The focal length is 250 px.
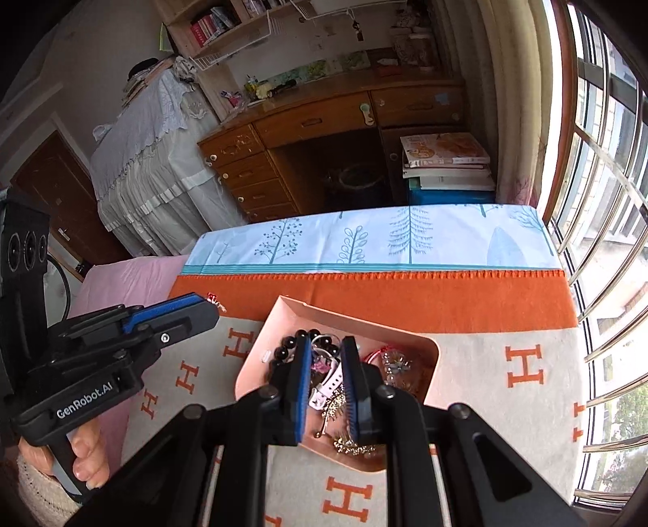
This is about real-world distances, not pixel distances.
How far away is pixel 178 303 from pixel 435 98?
0.915 metres

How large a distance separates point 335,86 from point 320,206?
0.700m

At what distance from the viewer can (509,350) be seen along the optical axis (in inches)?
7.61

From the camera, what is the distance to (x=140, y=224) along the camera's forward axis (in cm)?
138.5

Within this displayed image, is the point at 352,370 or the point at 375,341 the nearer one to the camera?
the point at 352,370

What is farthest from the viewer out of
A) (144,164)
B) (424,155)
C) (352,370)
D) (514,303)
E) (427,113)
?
(144,164)

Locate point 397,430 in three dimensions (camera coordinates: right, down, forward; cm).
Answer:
(2.1, 4.4, 6.0)

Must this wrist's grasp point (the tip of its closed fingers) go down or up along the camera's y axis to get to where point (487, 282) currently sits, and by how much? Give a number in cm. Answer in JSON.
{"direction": "up", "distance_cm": 3.3}

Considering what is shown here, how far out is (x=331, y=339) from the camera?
0.859 feet

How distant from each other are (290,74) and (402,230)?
1.309m

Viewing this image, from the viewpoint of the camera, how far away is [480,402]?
17.9 centimetres

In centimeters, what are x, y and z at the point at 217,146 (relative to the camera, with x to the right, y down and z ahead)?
(-50.5, -61.8, 95.9)

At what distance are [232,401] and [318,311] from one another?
160 mm

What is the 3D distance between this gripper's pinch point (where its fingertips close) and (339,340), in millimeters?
140

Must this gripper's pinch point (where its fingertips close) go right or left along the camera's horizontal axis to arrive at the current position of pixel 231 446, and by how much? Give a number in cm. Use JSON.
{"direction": "left", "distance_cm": 2.5}

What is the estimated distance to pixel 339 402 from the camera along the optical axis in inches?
8.62

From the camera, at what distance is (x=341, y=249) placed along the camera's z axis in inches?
13.59

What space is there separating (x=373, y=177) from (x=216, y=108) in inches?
37.06

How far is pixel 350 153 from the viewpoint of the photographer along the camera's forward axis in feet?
3.868

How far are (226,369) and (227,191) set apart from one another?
1.247 metres

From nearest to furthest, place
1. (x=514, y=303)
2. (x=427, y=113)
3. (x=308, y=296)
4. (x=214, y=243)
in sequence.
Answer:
(x=514, y=303)
(x=308, y=296)
(x=214, y=243)
(x=427, y=113)

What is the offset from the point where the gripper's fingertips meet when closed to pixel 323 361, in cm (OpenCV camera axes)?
(-0.3, 4.6, 11.1)

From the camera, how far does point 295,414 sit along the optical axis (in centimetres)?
7.0

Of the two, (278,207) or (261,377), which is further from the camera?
(278,207)

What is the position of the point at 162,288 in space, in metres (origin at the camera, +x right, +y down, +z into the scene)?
(-0.519, 0.029, 0.666)

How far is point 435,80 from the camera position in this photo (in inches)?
21.94
